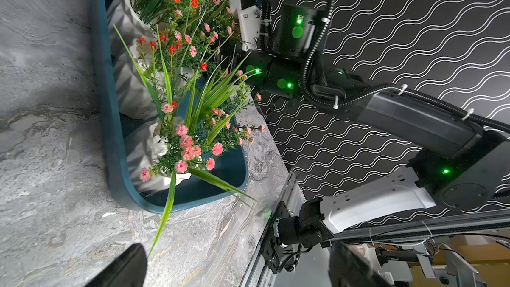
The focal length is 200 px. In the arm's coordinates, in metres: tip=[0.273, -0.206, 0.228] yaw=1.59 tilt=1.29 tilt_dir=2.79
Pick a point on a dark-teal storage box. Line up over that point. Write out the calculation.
Dark-teal storage box: at (111, 128)
Spot straight below the gripper: (71, 280)
Gap right in the image ≈ -0.039 m (as if seen from straight overhead; perspective puts the point's pixel right of the landing spot)
Gap up in the image ≈ 0.129 m
Image right, in the arm's axes = (cos(yaw), sin(yaw)) = (cos(1.59), sin(1.59)) = (-0.019, 1.000)
Image up, in the arm's axes = (-sin(yaw), cos(yaw)) = (-1.000, -0.019)
Move = gap right · image right + gap up · image up = -0.039 · (-0.019, 1.000) + 0.129 · (-1.000, -0.019) = (-0.128, -0.041) m
New position = tip + move = (0.273, -0.206) + (-0.128, -0.041) = (0.145, -0.247) m
Distance to move = √((-0.128)² + (-0.041)²) = 0.134 m
Already lined up (within 0.02 m)? 0.134 ≥ 0.02, so no
